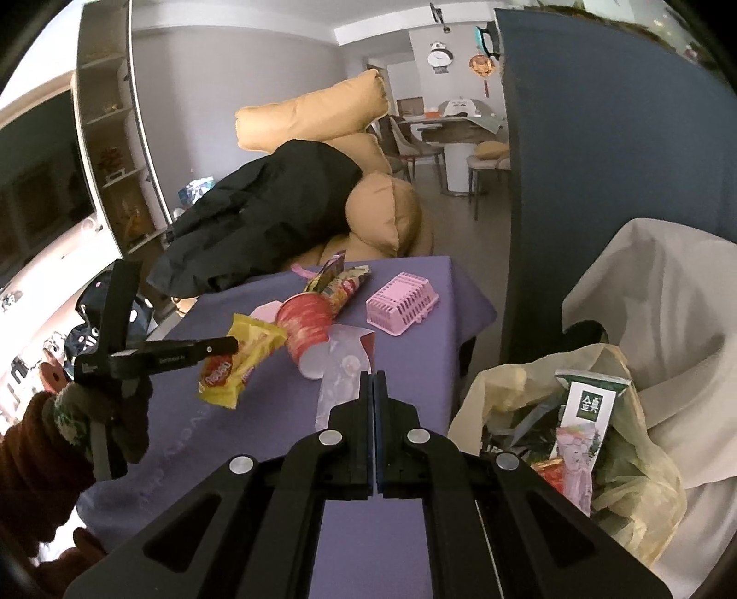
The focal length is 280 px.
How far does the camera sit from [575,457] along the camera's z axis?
6.77 inches

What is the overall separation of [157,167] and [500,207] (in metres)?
2.81

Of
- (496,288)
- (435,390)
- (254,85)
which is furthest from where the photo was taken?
(254,85)

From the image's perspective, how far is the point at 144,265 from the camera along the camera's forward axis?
148.1 centimetres

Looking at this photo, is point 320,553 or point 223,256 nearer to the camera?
point 320,553

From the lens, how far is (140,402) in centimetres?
19.3

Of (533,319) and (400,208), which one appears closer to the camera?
(533,319)

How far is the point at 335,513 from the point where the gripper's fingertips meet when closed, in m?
0.13

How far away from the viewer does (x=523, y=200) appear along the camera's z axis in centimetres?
31.5

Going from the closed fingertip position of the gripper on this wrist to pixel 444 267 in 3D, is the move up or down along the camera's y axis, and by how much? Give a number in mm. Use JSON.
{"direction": "up", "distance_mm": 102}

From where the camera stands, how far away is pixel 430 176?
3444 mm

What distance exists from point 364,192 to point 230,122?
2.35m

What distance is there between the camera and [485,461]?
0.222ft

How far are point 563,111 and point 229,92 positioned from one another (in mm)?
2885

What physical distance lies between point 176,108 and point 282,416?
2.56 m

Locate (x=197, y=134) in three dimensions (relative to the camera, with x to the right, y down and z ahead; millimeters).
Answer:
(-1433, -1458, 1724)

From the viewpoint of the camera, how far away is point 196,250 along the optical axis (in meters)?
0.62

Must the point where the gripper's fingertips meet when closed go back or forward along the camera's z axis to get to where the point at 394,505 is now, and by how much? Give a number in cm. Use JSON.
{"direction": "forward", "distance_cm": 4.4}

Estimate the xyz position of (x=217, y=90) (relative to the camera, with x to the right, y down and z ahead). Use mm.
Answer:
(-1382, -1990, 1733)

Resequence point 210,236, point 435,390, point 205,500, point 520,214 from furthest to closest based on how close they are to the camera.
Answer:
point 210,236
point 520,214
point 435,390
point 205,500

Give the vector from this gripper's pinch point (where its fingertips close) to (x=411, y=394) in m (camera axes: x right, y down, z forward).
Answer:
(0.038, 0.043, 0.128)

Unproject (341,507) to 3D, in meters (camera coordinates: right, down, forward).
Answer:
(-0.021, 0.150, 0.179)

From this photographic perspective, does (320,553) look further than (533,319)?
No

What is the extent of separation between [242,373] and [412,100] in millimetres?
4991

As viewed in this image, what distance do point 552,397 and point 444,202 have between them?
255.2cm

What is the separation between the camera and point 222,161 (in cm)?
199.4

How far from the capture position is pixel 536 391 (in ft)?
0.78
